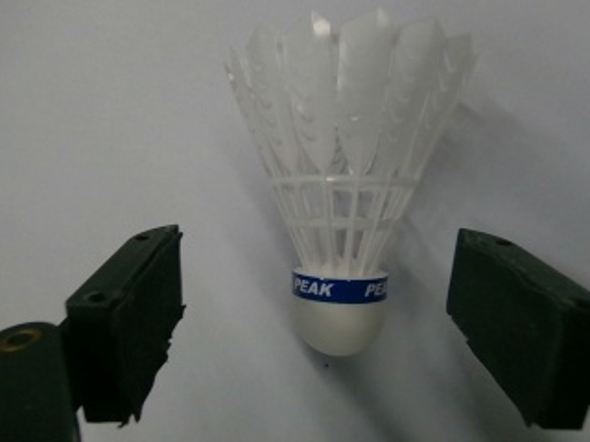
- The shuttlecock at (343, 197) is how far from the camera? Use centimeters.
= 9.4
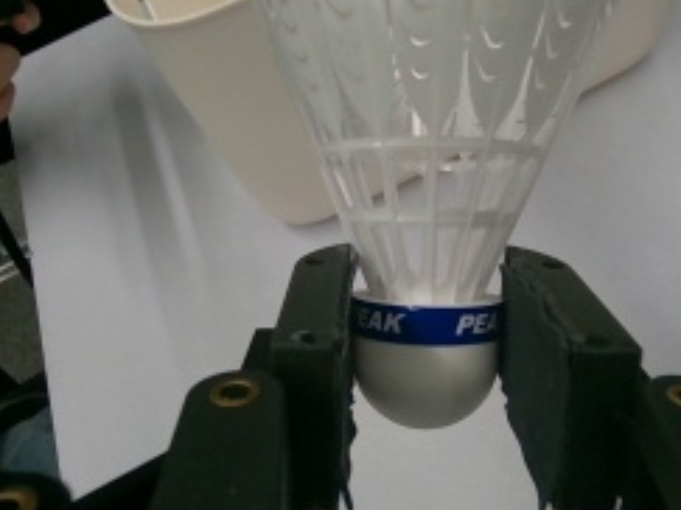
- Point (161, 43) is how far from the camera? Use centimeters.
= 21.7
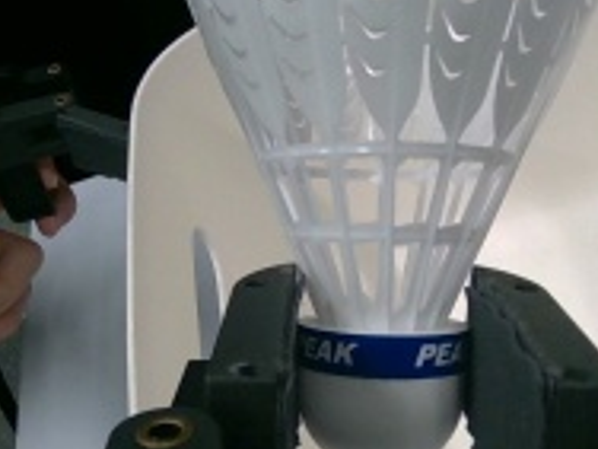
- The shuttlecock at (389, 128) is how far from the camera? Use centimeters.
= 7.4
